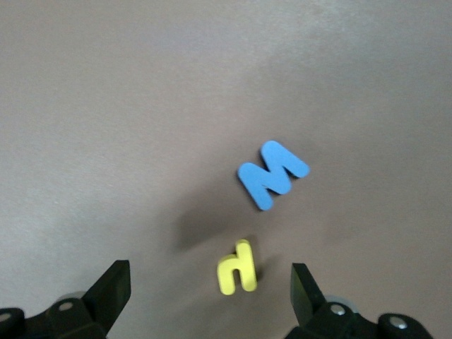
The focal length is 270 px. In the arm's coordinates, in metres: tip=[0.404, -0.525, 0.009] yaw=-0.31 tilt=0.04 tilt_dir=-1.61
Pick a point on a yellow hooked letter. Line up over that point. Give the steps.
Yellow hooked letter: at (238, 267)
Where the gripper would land: (212, 263)
Gap right in the image ~ 0.017 m
Gap up in the image ~ 0.000 m
Image right, in the arm's axes = (cos(yaw), sin(yaw)) = (cos(-0.31), sin(-0.31)) = (0.952, -0.305)
Image up, in the arm's axes = (-sin(yaw), cos(yaw)) = (0.305, 0.952)
Move = gap right * image right + gap up * image up = 0.017 * (0.952, -0.305) + 0.000 * (0.305, 0.952) = (0.016, -0.005) m
New position = tip + move = (0.404, -0.525) + (0.016, -0.005) = (0.420, -0.530) m
Length of the move = sqrt(0.016**2 + (-0.005)**2) = 0.017 m
Lined up before moving (within 0.02 m)? 0.017 < 0.02, so yes
